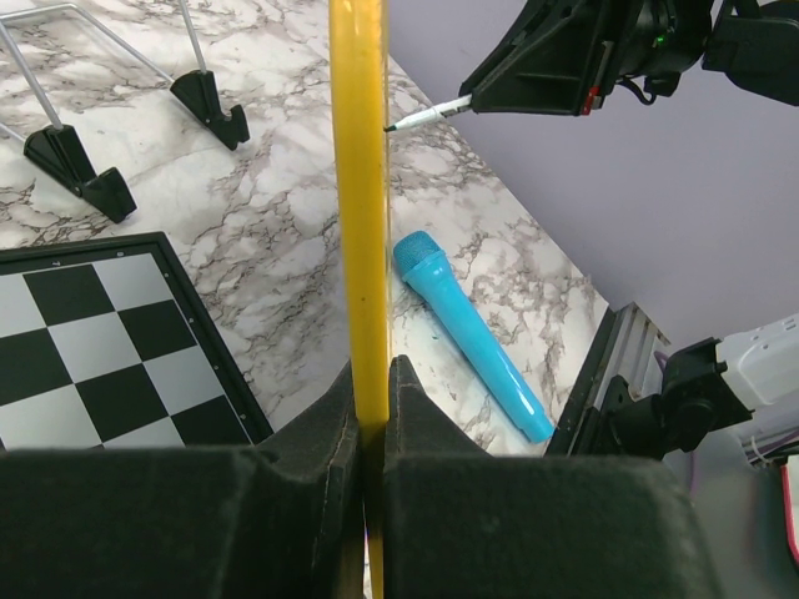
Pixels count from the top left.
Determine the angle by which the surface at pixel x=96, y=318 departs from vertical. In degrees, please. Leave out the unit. 87
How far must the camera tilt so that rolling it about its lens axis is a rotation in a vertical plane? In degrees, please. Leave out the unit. 40
